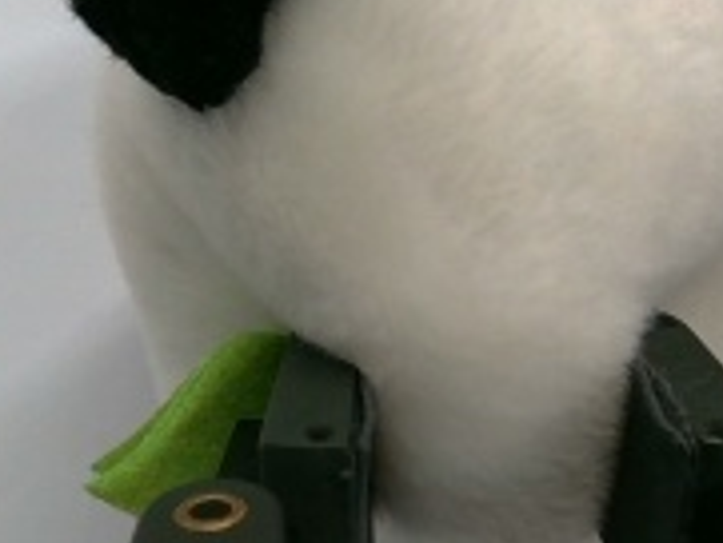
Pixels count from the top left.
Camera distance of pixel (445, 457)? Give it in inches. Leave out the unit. 3.5
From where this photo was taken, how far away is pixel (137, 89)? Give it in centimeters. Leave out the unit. 9.2
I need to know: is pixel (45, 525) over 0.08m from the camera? Yes
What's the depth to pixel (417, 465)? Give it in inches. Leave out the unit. 3.6
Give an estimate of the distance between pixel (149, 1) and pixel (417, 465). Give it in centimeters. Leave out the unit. 5.2
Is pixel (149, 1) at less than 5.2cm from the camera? No
